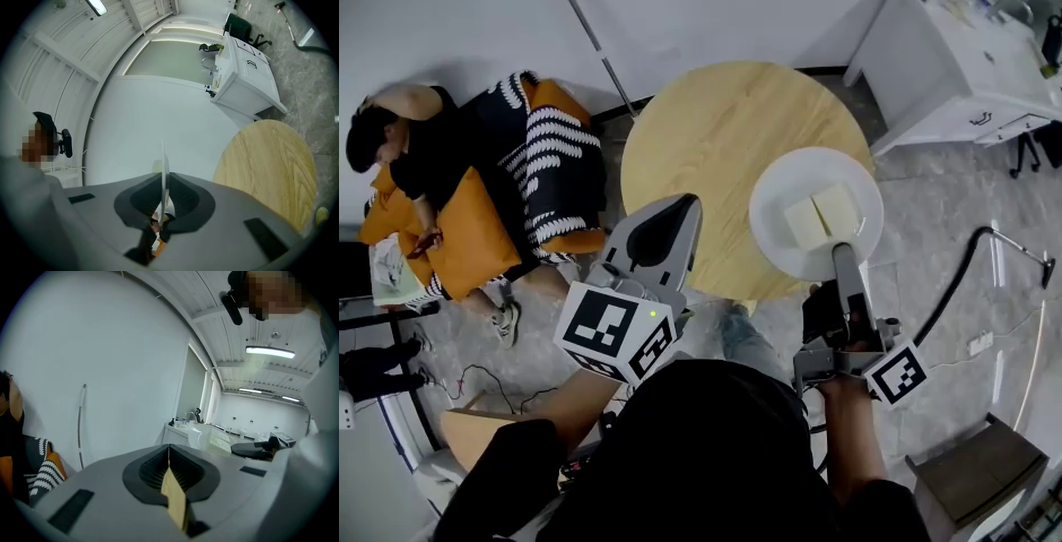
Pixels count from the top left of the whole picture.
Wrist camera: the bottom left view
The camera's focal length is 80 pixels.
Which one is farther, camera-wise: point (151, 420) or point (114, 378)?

Point (151, 420).

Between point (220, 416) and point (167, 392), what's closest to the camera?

Point (167, 392).

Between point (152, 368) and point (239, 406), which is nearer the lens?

Point (152, 368).

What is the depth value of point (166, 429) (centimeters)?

120.5 centimetres.

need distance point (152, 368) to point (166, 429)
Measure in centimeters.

87.5 centimetres.

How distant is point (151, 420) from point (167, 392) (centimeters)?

45.6 centimetres.

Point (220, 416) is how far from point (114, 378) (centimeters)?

564.5 centimetres.

